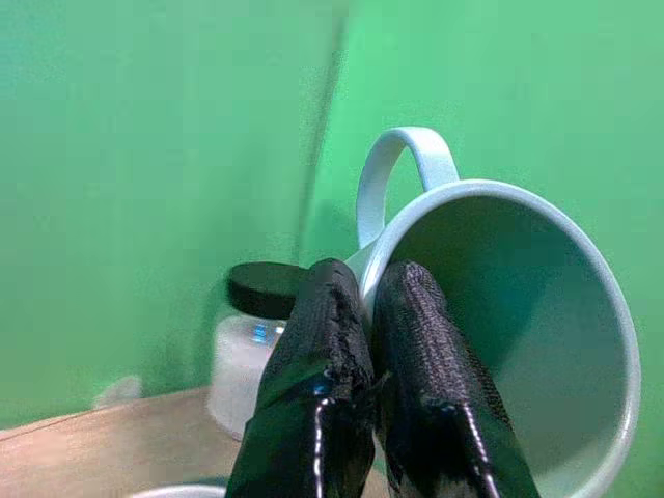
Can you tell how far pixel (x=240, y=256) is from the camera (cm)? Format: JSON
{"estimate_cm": 43.6}

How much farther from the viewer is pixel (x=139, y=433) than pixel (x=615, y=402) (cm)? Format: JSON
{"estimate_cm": 27.3}

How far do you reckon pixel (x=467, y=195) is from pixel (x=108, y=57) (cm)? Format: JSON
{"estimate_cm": 34.7}

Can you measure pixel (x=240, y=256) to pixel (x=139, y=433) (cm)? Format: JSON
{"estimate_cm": 18.3}

